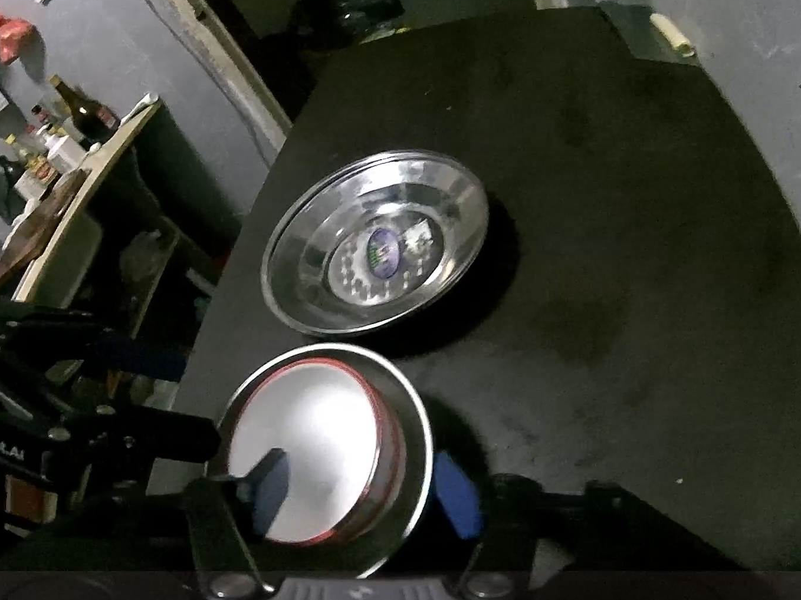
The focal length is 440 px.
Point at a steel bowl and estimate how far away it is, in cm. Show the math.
Pixel: (391, 230)
Edge pixels: (264, 296), (482, 187)
Size in pixels = sqrt((482 - 264)^2 + (296 - 187)^2) = 244 px
Actual size ≈ 16.6 cm
Distance = focal length * actual size / size in pixels = 440 * 16.6 / 244 = 29.9 cm
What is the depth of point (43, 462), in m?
0.112
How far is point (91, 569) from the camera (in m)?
0.052
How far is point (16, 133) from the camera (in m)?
0.934
